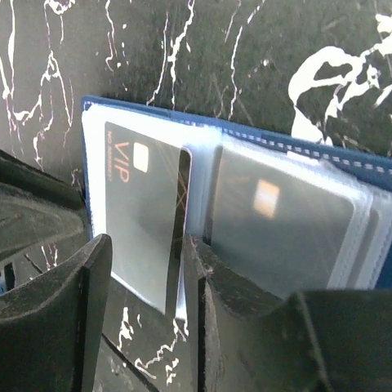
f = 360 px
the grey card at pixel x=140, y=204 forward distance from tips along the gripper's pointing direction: 21 millimeters
